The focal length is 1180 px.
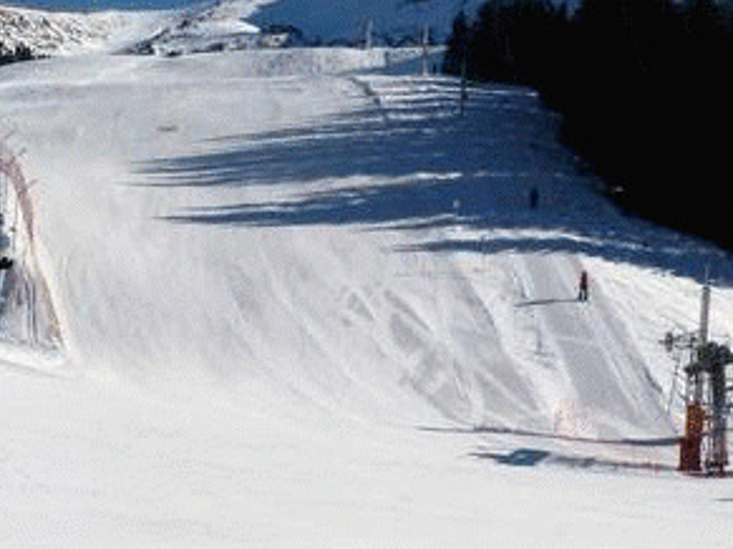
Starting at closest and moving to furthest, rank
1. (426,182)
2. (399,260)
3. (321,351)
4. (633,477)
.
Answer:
1. (633,477)
2. (321,351)
3. (399,260)
4. (426,182)

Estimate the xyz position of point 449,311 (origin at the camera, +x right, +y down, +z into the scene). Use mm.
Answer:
(2595, 1119, 37647)

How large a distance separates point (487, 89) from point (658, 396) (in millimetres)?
38228

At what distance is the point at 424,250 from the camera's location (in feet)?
138

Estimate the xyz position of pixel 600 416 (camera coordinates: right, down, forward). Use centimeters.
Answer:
(635, 384, 3301)

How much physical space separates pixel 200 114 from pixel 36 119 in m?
8.52

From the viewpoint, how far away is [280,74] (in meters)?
75.4

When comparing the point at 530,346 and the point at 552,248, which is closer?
the point at 530,346

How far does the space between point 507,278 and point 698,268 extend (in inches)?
328

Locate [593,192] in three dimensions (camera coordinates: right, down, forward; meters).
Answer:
(9.90, -3.63, 52.38)

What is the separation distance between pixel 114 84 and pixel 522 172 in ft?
92.5

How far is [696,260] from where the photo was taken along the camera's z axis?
44892mm

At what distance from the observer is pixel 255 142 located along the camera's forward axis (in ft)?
186

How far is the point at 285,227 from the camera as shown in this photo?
43.9 meters

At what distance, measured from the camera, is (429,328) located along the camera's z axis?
36.5 metres

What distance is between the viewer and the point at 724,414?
105ft

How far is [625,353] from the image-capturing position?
118 ft

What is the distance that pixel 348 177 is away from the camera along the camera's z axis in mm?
51166

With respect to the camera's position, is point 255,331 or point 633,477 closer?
point 633,477

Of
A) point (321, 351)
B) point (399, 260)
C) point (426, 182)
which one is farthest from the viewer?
point (426, 182)

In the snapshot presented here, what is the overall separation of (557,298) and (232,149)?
2165 centimetres

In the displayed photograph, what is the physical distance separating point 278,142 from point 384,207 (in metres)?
11.4
